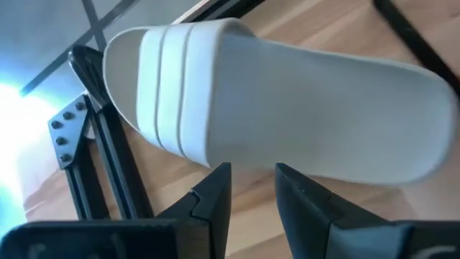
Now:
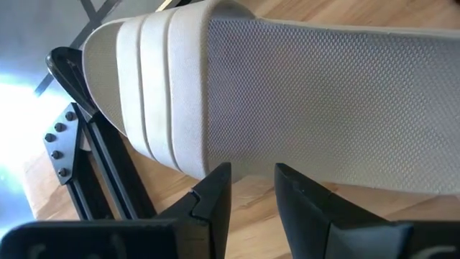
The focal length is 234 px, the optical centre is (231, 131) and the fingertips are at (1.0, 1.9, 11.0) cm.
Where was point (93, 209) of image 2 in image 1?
[90, 196]
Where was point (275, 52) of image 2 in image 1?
[270, 66]
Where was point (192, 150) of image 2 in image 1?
[197, 140]
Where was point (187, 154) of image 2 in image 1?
[192, 142]
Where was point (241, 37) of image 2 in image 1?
[247, 52]
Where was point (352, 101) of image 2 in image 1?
[335, 109]
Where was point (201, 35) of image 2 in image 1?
[214, 47]
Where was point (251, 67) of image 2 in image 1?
[250, 77]
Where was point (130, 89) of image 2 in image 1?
[148, 85]
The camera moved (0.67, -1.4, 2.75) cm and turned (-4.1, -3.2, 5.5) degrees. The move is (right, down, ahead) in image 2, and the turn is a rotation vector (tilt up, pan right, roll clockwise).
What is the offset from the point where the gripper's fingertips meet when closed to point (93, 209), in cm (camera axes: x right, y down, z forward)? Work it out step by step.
Match in image 1: (90, 196)
Lens distortion: small
Corrected for the turn = (90, 196) rotated by (4.1, 3.2, -5.5) degrees = (115, 189)
Disparity in x = 115 − 93 = 22 px
Pixels from centre = 115 − 231 = -116 px
Depth = (focal length × move right − pixels from centre × move ahead) / disparity = (234 × 0.67 − (-116) × 2.75) / 22 = (156.78 − (-319)) / 22 = 475.78 / 22 = 21.6 cm
Right of the camera ≈ -12.9 cm
Down from the camera ≈ 7.3 cm
Offset = (right, down, depth) − fingertips = (-12.9, 7.3, 21.6) − (1.0, 1.9, 11.0) = (-13.9, 5.4, 10.6) cm
Between the fingers? no
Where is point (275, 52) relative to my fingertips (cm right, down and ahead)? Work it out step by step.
Match in image 1: (270, 66)
Lens distortion: small
Corrected for the turn = (270, 66) rotated by (4.1, 3.2, -5.5) degrees = (277, 43)
Disparity in y = 43 − 52 = -9 px, too small to triangulate
Depth ≈ 11.1 cm
Right of the camera = (x − centre x) × depth / focal length = (275 − 231) × 11.1 / 234 = 2.1 cm
Down from the camera = (y − centre y) × depth / focal length = (52 − 131) × 11.1 / 234 = -3.7 cm
Offset = (right, down, depth) − fingertips = (2.1, -3.7, 11.1) − (1.0, 1.9, 11.0) = (1.1, -5.6, 0.1) cm
Between the fingers? no
